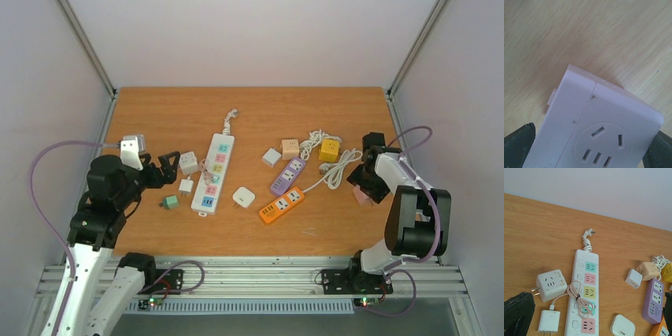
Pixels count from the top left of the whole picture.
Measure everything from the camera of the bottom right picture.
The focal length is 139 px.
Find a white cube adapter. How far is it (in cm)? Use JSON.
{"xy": [551, 285], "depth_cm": 32.2}
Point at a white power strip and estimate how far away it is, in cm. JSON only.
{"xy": [585, 295], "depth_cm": 37.1}
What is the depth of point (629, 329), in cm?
37.6
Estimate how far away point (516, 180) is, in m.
0.498
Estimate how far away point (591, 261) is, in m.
0.449
